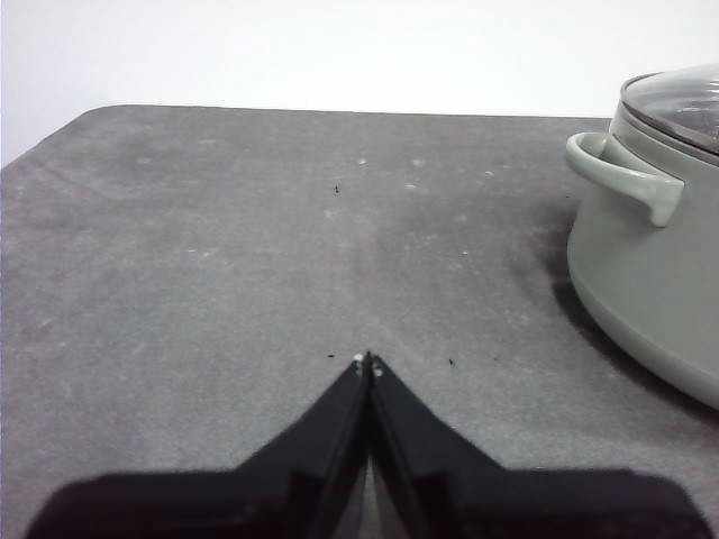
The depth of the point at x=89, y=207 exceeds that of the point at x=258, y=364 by 16cm.
